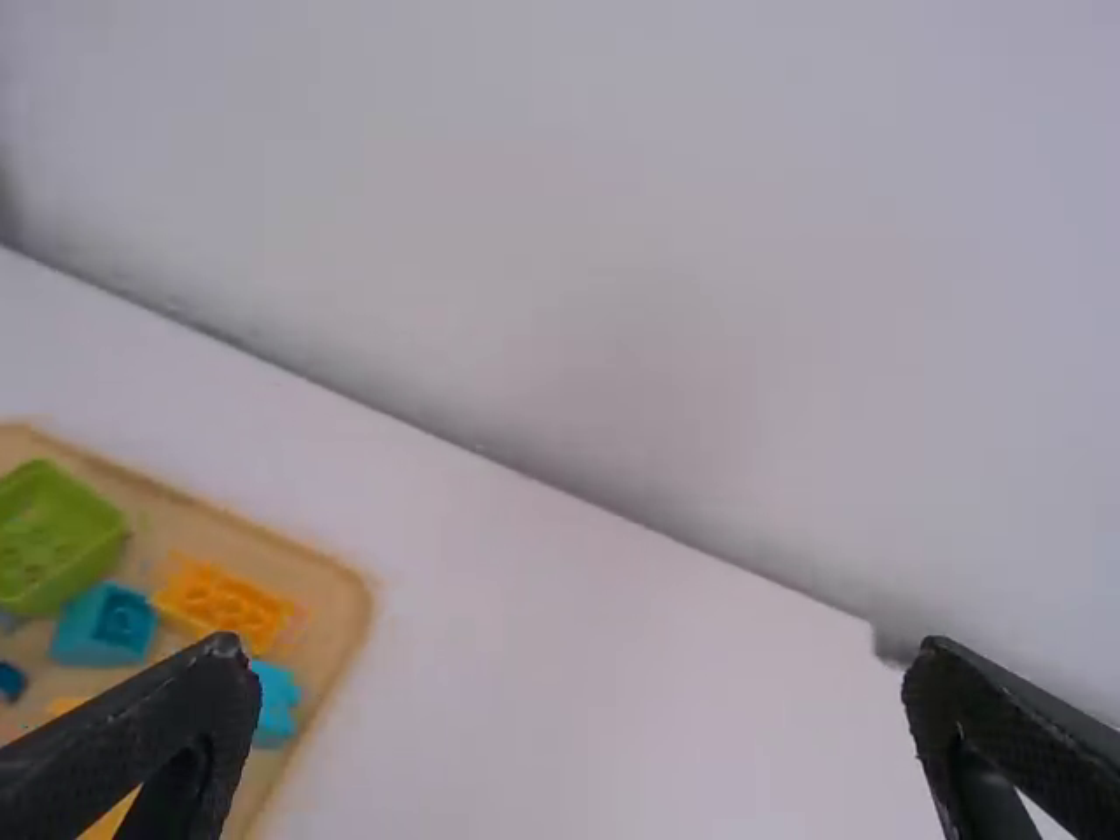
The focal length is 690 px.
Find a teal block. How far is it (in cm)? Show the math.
Pixel: (107, 625)
Opposite edges: (96, 668), (117, 585)
Span in pixels = sqrt((117 - 96)^2 + (668 - 585)^2) = 86 px
Physical span ≈ 4.0 cm
Distance = focal length * physical span / span in pixels = 690 * 4.0 / 86 = 32.1 cm
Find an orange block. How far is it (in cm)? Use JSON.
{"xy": [224, 604], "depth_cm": 35.8}
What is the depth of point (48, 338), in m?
0.463
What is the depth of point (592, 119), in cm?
37.1
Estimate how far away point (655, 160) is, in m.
0.375
